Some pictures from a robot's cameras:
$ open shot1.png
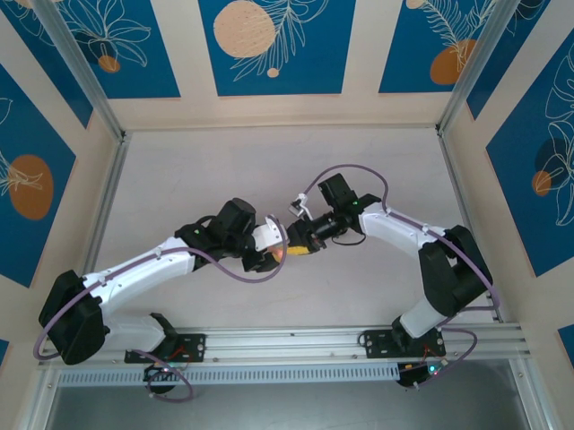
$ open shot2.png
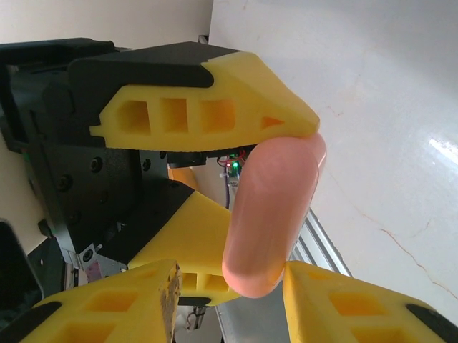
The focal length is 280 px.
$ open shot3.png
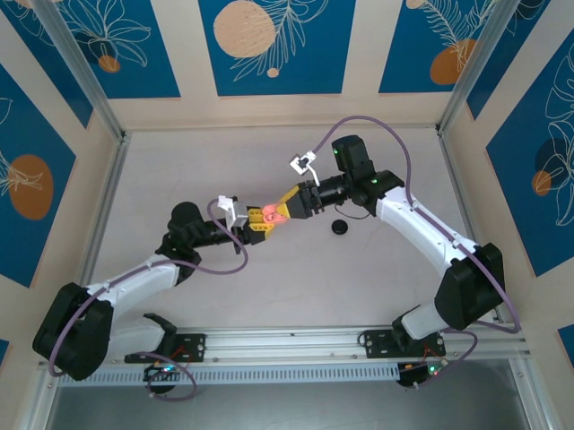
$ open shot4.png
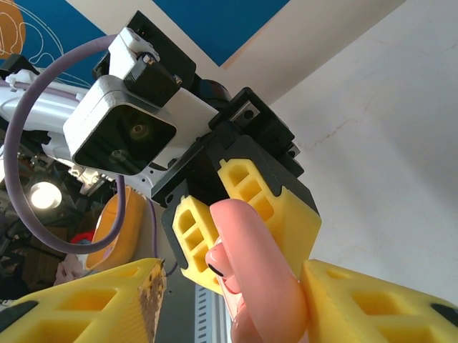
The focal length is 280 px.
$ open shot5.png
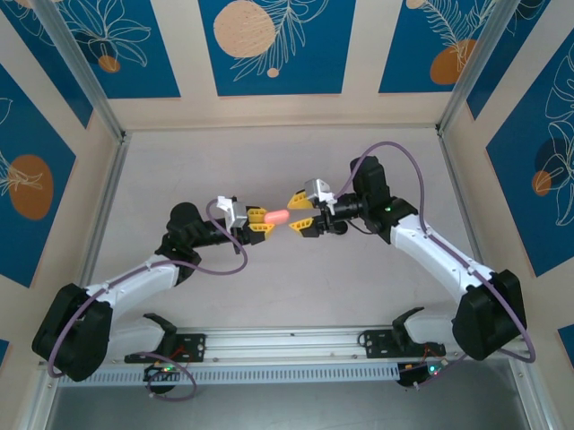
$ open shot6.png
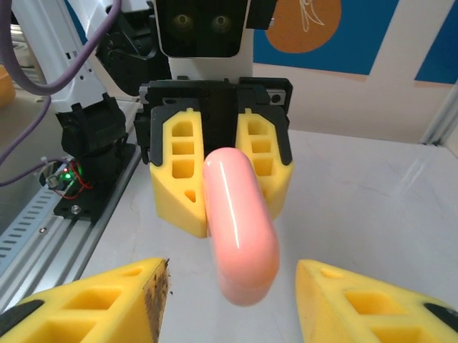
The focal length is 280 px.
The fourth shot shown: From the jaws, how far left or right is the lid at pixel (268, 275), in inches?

right by 0.4 in

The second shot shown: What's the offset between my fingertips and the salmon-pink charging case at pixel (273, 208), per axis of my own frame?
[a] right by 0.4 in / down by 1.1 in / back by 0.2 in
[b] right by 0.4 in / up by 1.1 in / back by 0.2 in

[b] right by 0.4 in / up by 1.1 in / back by 0.2 in

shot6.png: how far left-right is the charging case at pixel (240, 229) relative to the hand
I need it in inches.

right by 0.1 in

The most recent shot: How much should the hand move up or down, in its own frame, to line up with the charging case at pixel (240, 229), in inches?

up by 0.5 in

